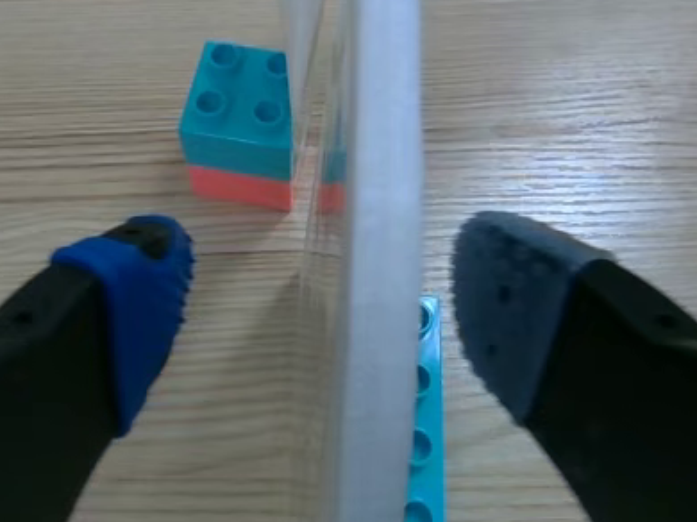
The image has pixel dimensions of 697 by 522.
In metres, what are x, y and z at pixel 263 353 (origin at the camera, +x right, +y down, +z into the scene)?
(-0.025, 0.027, 0.207)

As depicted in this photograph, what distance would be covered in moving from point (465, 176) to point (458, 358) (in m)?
0.06

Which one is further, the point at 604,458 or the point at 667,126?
the point at 667,126

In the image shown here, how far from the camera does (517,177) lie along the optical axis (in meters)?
0.24

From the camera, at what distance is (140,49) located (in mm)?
245

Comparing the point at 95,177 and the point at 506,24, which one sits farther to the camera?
the point at 506,24

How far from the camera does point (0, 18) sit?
24.4 cm

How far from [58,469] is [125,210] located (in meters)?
0.14

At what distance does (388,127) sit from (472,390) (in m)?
0.14

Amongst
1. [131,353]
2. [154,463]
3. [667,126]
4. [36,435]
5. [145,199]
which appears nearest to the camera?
[36,435]

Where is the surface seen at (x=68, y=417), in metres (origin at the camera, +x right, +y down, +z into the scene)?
(-0.040, 0.022, 0.098)

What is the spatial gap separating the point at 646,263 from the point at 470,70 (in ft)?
0.28

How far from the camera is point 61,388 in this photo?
0.10 meters

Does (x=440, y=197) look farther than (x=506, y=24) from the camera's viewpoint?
No

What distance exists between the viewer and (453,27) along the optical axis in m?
0.26

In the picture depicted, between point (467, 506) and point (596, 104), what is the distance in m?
0.14

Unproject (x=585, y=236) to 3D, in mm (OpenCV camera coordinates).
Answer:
(73, -8, 230)

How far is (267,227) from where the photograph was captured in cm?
22.1

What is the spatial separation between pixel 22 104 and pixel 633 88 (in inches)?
8.38

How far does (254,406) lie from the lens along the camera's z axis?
20.1 centimetres

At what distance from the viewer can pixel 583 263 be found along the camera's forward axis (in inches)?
4.35

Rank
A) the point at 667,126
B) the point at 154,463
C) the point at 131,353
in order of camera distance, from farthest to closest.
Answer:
the point at 667,126, the point at 154,463, the point at 131,353

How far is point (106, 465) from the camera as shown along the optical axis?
19.1 centimetres
